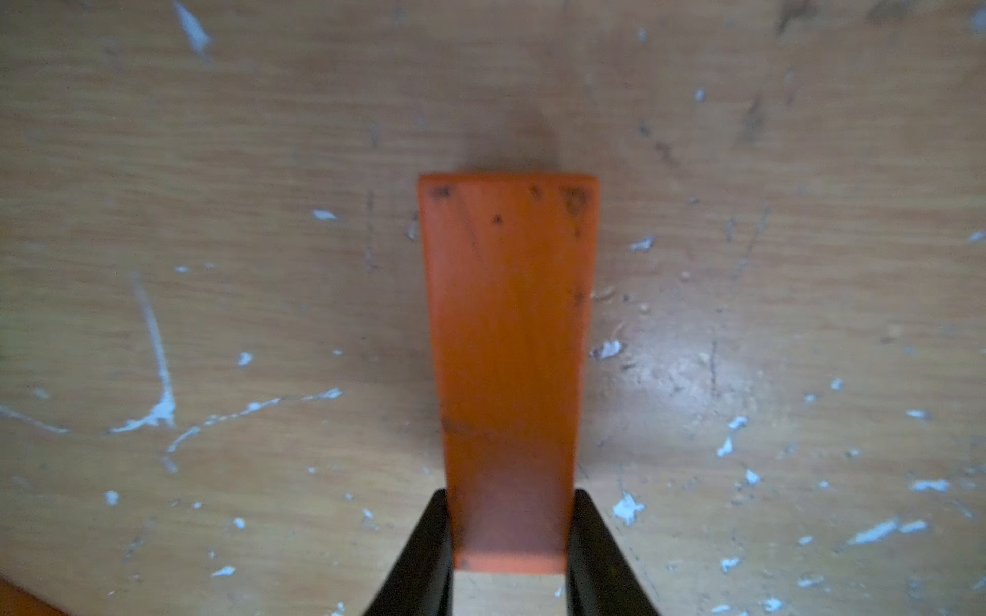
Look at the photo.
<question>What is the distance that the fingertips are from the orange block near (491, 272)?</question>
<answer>0.066 metres.</answer>
